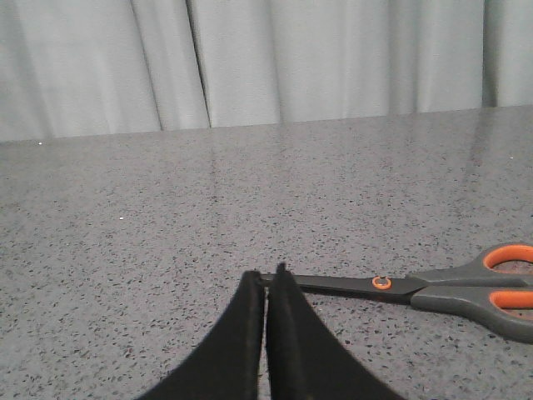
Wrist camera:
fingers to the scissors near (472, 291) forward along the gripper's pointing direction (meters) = 0.092
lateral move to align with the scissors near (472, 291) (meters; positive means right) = +0.113
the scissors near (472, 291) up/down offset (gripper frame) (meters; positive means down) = +0.062
